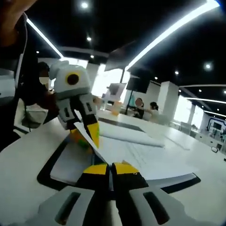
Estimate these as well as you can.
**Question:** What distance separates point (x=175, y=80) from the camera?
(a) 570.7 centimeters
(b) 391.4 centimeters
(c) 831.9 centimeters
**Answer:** b

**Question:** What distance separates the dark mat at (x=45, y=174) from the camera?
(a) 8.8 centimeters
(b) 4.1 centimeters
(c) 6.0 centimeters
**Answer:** a

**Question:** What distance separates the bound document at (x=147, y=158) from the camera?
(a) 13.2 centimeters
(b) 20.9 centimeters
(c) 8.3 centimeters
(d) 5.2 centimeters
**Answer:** b

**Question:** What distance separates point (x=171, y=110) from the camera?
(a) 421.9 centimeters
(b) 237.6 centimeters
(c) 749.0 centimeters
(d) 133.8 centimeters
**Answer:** a

